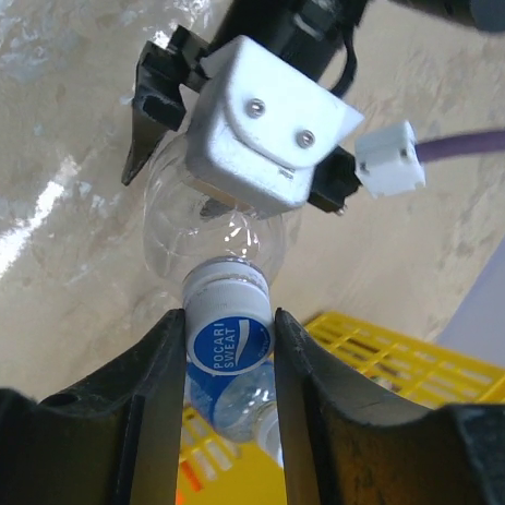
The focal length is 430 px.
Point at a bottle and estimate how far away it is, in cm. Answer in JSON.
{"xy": [217, 253], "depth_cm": 16.4}
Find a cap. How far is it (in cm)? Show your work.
Pixel: (229, 319)
Opposite edges: (224, 259), (233, 374)
Size in the image = √((233 − 224)² + (374 − 259)²) = 115 px
True size ≈ 4.0 cm
Depth = focal length × true size / size in the image = 430 × 4.0 / 115 = 15.0 cm
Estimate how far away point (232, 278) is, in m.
0.149
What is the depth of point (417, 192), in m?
0.555
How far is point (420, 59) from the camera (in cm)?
49.1
